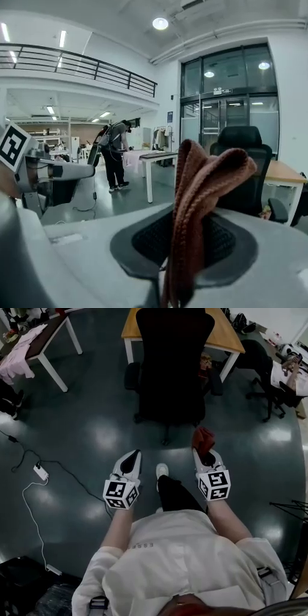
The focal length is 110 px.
Relative to the camera, the chair near [242, 197] sits at a depth of 0.6 m.
A straight line from the reddish-brown cloth near [197, 202] to the chair near [242, 197] would be 0.9 m long.
Looking at the reddish-brown cloth near [197, 202] and the spot at pixel [221, 90], the camera sits closer to the reddish-brown cloth near [197, 202].
The z-distance from the camera to the spot at pixel [169, 66] is 4.1 m.
The spot at pixel [179, 141] is at a depth of 4.2 m.
